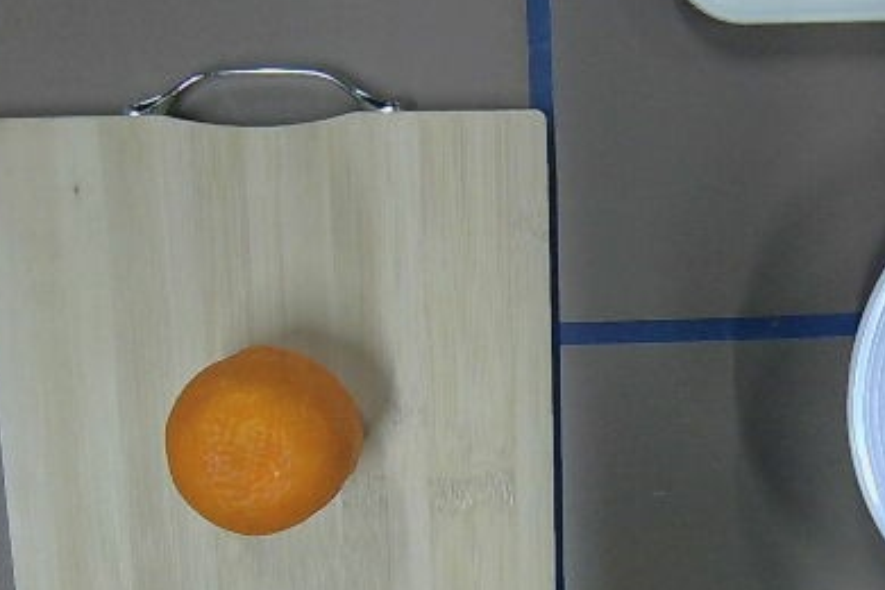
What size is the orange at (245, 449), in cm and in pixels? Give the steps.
Physical size ≈ 7.3 cm
Edges: (180, 493), (341, 386)
Size in pixels = √((341 - 180)² + (493 - 386)²) = 193 px
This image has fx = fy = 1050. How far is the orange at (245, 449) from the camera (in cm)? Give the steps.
Depth = focal length · physical size / size in pixels = 1050 · 7.3 / 193 = 39.7 cm
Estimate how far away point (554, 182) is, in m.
0.454
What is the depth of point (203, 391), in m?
0.400
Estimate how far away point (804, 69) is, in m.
0.447
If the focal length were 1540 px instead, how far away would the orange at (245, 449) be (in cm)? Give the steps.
Depth = focal length · physical size / size in pixels = 1540 · 7.3 / 193 = 58.2 cm
